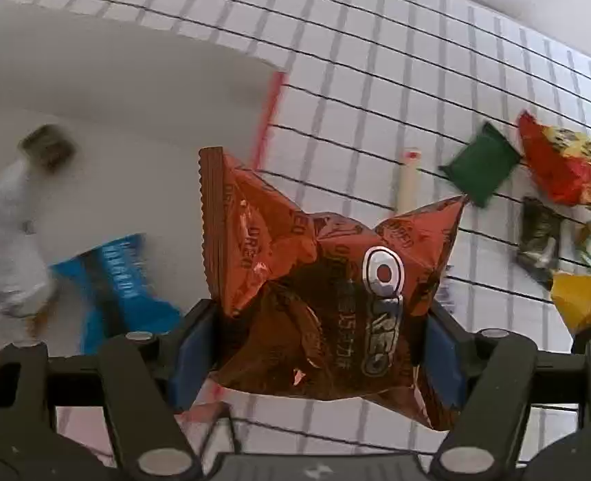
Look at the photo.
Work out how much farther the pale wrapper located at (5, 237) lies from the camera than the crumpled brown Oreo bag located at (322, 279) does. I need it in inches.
Approx. 7.0 inches.
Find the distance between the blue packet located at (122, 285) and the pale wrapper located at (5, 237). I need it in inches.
Approx. 3.6 inches.
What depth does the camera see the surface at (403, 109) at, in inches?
Approx. 18.0 inches.
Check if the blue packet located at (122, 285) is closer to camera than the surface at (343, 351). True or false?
False.
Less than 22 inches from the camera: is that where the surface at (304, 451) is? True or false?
True.
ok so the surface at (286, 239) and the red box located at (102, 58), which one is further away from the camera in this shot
The red box located at (102, 58).
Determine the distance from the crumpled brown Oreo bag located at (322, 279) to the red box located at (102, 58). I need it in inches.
Approx. 10.8 inches.
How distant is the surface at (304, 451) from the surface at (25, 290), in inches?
Approx. 8.0 inches.
